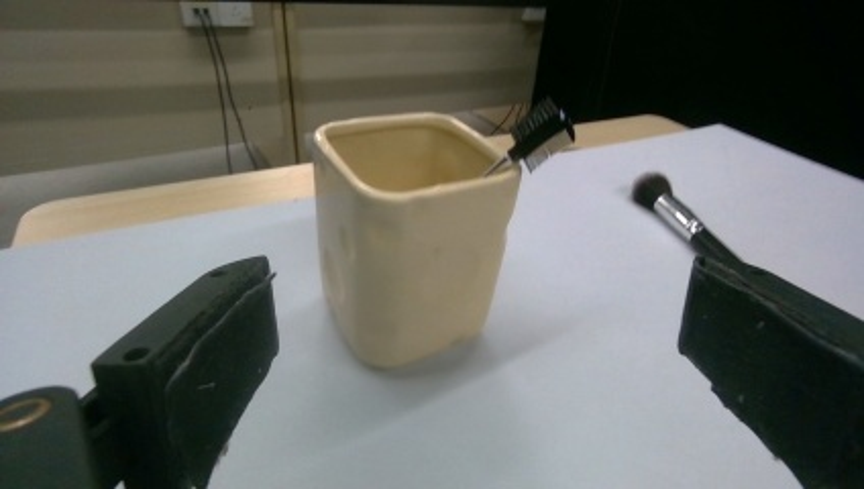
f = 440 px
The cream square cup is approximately 9.8 cm in width.
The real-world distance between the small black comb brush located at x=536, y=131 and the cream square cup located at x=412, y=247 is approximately 7.2 cm.
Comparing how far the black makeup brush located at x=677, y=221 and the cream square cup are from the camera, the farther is the black makeup brush.
